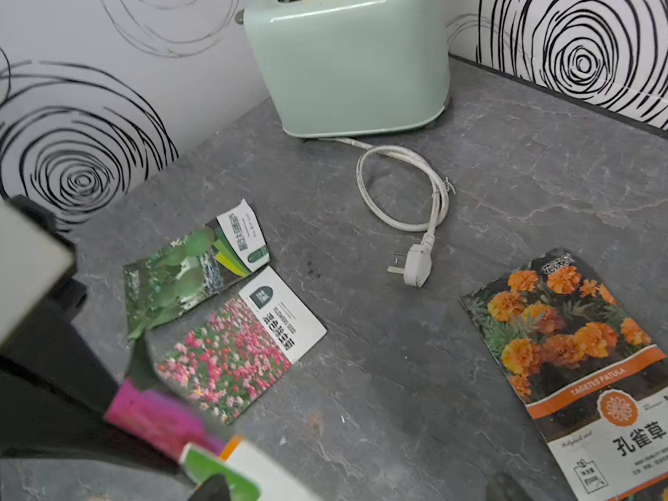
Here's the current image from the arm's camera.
For an arm entering from the right edge of the camera's view, which of the plug or the packet at x=221, y=252 is first in line? Answer: The plug.
If I drag the plug straight toward the packet at x=221, y=252, which way does it move in the image, right or left? Answer: Left.
